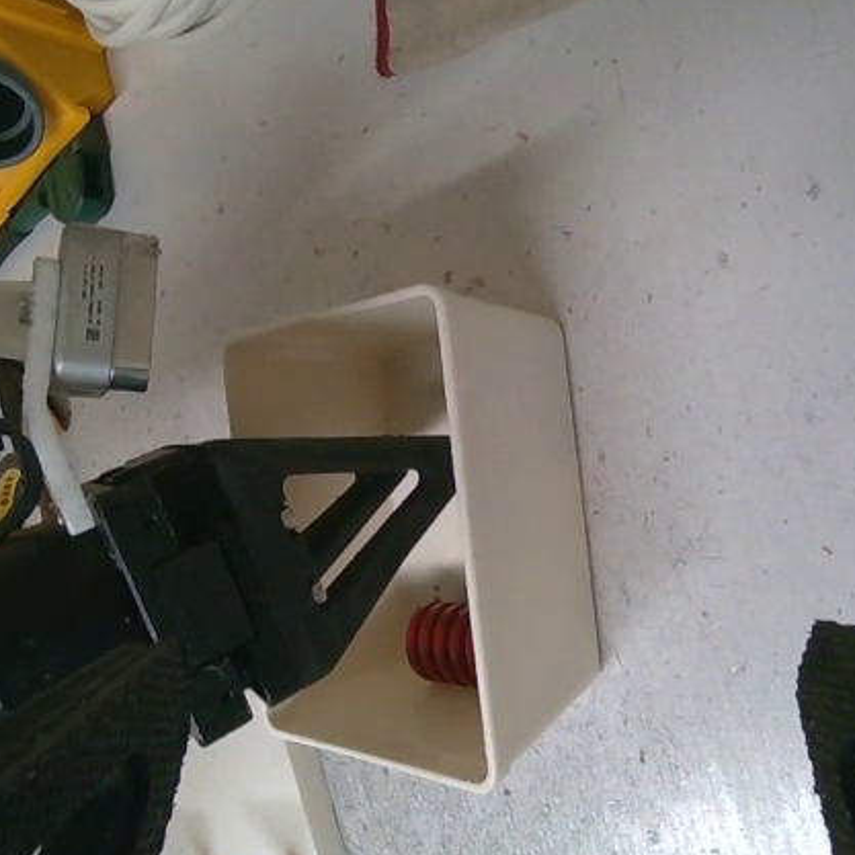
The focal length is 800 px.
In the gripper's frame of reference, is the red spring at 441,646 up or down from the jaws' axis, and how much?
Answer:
Go 13.4 cm down.
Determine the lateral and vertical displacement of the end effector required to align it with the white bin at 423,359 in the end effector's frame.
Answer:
The gripper should go 2.4 cm left and 5.7 cm down.
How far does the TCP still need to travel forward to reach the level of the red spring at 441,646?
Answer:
It's 14.3 cm.
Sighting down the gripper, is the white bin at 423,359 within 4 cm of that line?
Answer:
no
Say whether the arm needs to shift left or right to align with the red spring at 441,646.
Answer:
Left!
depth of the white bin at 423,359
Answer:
Looks like 31.8 cm.
